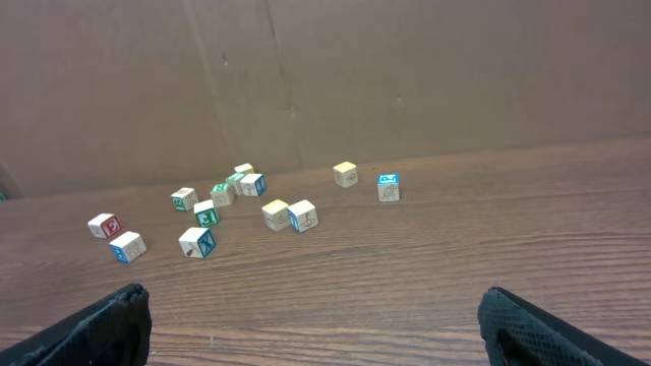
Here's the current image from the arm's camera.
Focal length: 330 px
**Of the spot at pixel x=519, y=143 and the spot at pixel x=440, y=324, which one is farther from the camera?**
the spot at pixel x=519, y=143

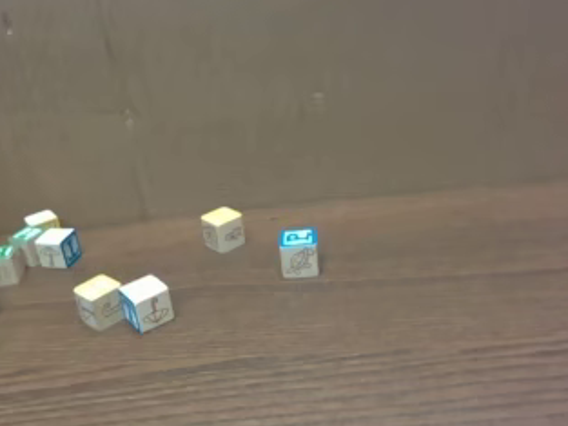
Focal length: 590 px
**Of the spot at pixel x=465, y=287 and the spot at pixel x=222, y=145, which one is farther from the camera?**
the spot at pixel x=222, y=145

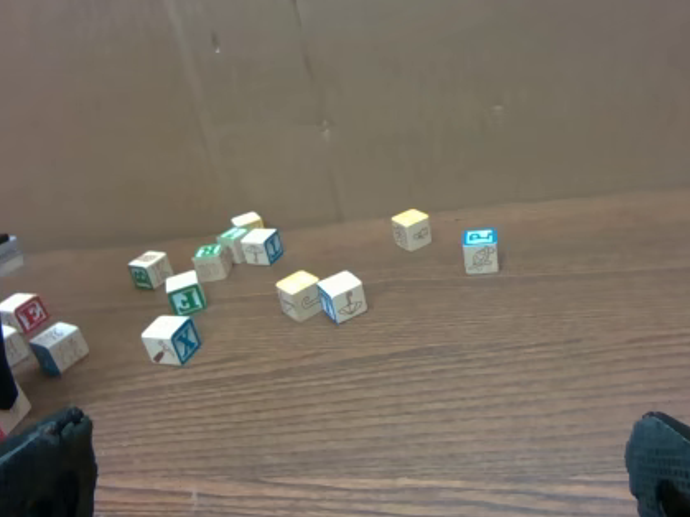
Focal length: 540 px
**Of the spot at pixel x=488, y=493 and the spot at pixel x=386, y=372, which one is farther from the camera?**
the spot at pixel x=386, y=372

